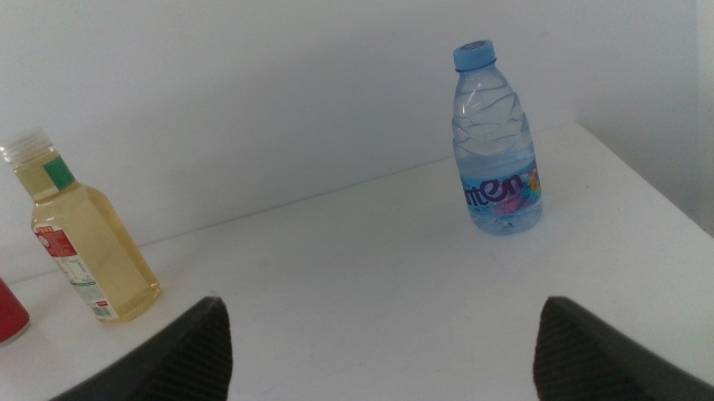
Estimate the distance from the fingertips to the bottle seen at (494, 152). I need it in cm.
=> Roughly 31.0 cm.
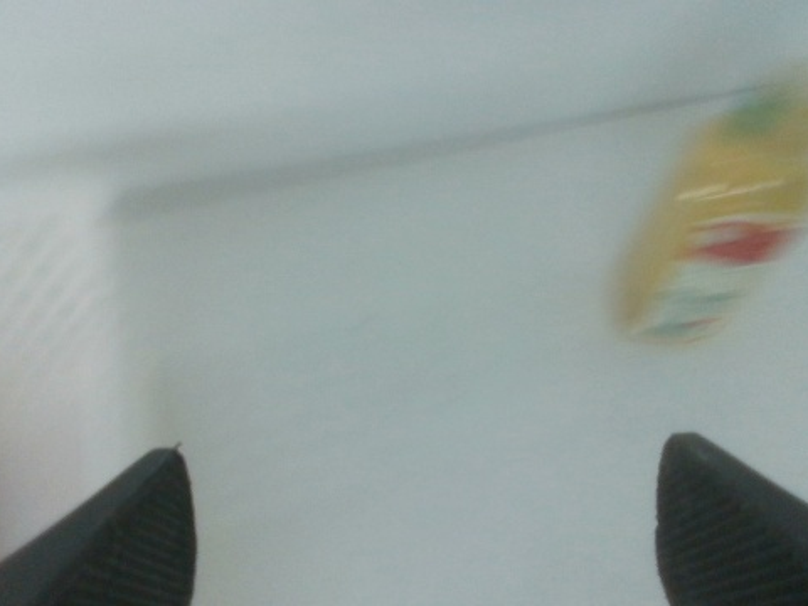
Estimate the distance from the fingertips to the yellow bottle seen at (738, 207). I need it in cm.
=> Roughly 28.1 cm.
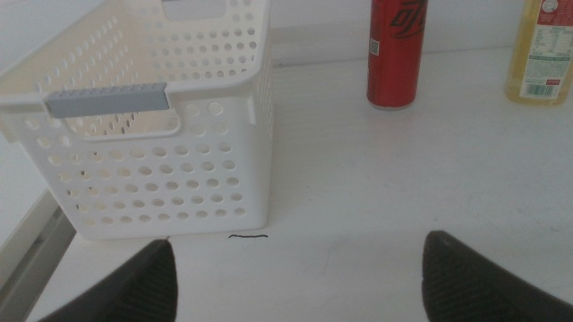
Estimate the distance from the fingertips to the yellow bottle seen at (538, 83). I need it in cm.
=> Roughly 41.0 cm.
